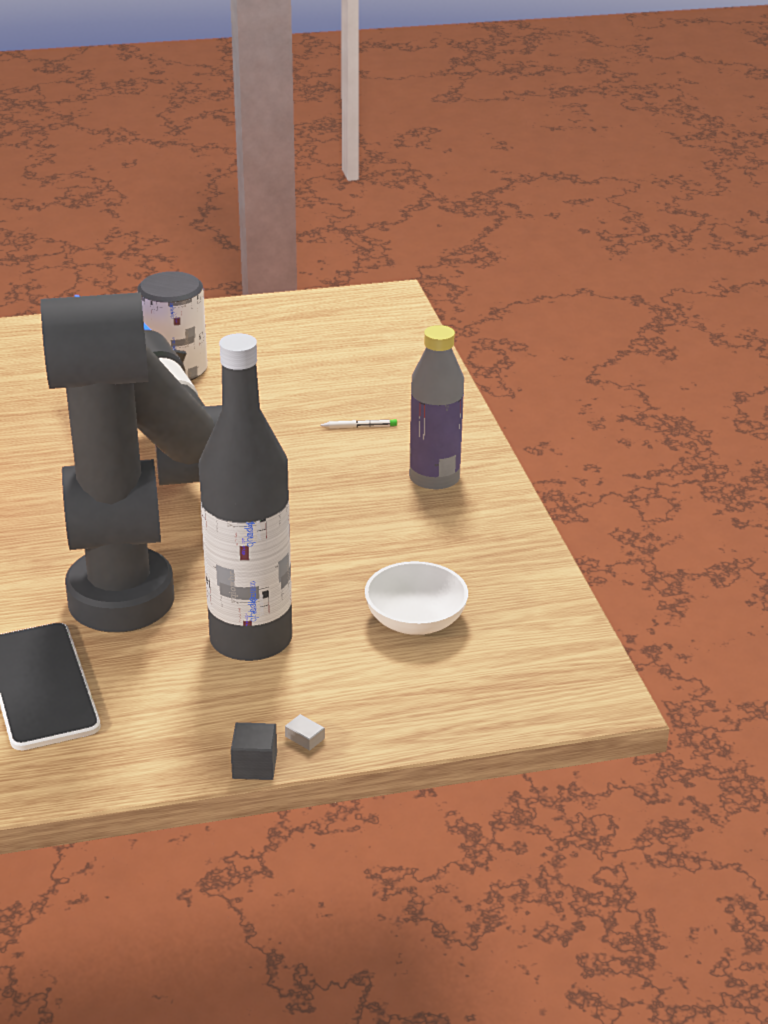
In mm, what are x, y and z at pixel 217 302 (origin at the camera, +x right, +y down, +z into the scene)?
(-210, -264, 2042)

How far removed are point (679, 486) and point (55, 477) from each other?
1.98m

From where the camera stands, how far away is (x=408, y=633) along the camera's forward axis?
4.816ft

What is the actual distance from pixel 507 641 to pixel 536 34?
4879 mm

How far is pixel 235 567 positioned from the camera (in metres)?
1.40

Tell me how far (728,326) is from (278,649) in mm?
2813

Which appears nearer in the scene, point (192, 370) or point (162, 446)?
point (162, 446)

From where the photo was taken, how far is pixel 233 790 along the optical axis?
1314mm

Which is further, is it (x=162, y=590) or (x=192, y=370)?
(x=192, y=370)

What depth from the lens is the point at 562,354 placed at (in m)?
3.91

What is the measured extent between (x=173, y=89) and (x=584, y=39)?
1.55m

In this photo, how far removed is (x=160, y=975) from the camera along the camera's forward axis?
233.4 cm

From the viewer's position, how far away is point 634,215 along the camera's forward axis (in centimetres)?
460.2

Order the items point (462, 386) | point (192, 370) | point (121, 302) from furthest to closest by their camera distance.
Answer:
point (192, 370) → point (462, 386) → point (121, 302)

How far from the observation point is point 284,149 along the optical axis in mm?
3457

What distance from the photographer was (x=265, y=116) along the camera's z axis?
134.16 inches

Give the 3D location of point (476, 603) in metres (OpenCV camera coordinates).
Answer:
(0.087, 0.086, 1.526)
